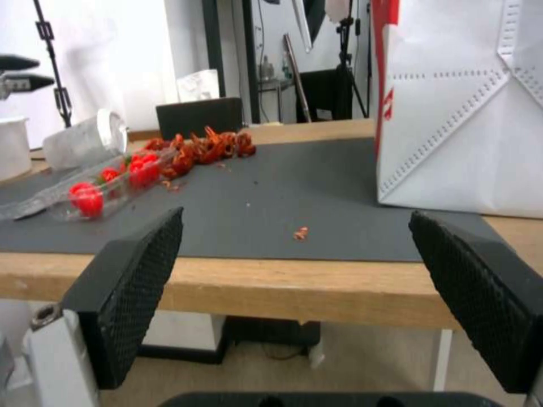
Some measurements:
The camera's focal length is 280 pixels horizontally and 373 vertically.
- So how far away from us is the spot at x=139, y=238 in this picture (centimeters)? Number only.
= 9.0
- I want to know how far the spot at x=139, y=238 is from the spot at x=335, y=385. (in centimeters) Number only.
= 109.9
- Quick one: depth of the spot at x=92, y=98 (centimeters)? Number only.
= 92.9
- Say the depth of the spot at x=253, y=108. (in centimeters) Number only.
= 150.6
- What depth does the camera see the spot at x=419, y=76 at (centimeters)? Number only.
= 23.8
- Find the real distance, not the image one, between the spot at x=92, y=98 and the spot at x=117, y=194. (in centimeters) Number only.
= 75.1
- Depth to the spot at x=335, y=385, please. (in centimeters) Number only.
= 102.8
